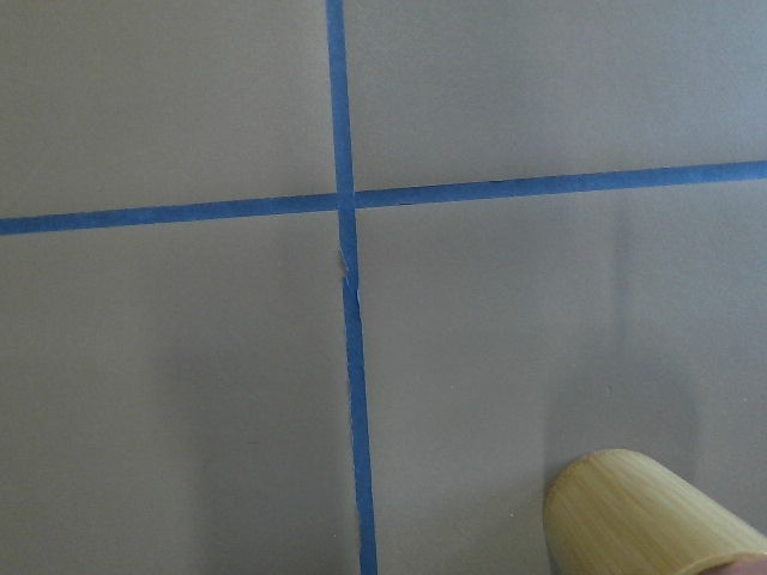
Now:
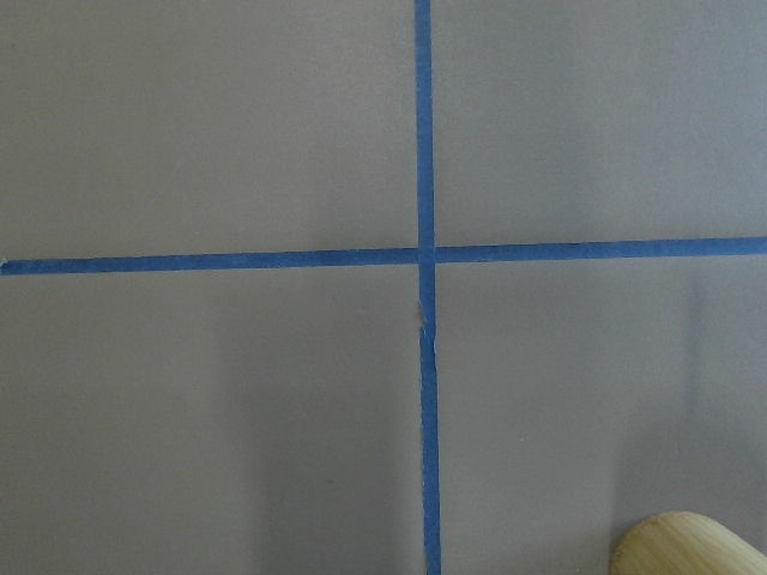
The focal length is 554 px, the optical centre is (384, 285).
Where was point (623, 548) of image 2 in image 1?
[556, 489]
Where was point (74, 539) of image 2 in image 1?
out of view
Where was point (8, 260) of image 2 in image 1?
out of view
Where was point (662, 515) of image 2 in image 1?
[593, 454]
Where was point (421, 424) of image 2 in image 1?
[348, 377]
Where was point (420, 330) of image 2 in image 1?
[342, 279]
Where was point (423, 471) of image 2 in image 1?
[352, 425]
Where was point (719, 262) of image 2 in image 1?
[645, 195]
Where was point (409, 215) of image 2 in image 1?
[325, 158]
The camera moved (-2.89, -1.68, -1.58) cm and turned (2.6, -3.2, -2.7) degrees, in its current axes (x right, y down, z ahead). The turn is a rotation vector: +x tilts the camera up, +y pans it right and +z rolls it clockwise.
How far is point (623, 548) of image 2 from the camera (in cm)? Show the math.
Same point in image 1: (556, 489)
Lens distortion: small
Without the rotation = (556, 489) rotated by (-2.6, 3.2, 2.7) degrees = (583, 531)
Disparity in x = 583 - 623 = -40 px
Pixels from centre = 583 - 384 = 199 px
Depth = (focal length · move right - pixels from centre · move ahead) / disparity = (554 · (-2.89) - 199 · (-1.58)) / (-40) = (-1601.06 - (-314.42)) / (-40) = -1286.64 / (-40) = 32.2 cm
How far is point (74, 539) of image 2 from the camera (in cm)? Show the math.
Same point in image 1: out of view, so can't triangulate
Depth ≈ 35.7 cm
